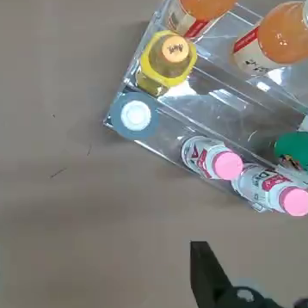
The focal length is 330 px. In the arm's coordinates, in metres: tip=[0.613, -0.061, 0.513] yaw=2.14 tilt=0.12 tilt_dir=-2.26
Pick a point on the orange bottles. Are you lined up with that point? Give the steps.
Orange bottles: at (287, 33)
Where the gripper would land: (121, 155)
Gap right in the image ≈ 0.169 m
Gap up in the image ≈ 0.142 m
Image right, in the arm's axes = (cos(yaw), sin(yaw)) = (cos(2.14), sin(2.14)) = (-0.539, 0.842)
Image up, in the arm's axes = (-sin(yaw), cos(yaw)) = (-0.842, -0.539)
Move = gap right × image right + gap up × image up = 0.169 × (-0.539, 0.842) + 0.142 × (-0.842, -0.539) = (-0.211, 0.066) m
Target = tip + move = (0.613, -0.061) + (-0.211, 0.066) = (0.402, 0.005) m
Length of the move = √((-0.211)² + 0.066²) = 0.221 m
Lined up (within 0.02 m)? 0.221 ≥ 0.02, so no
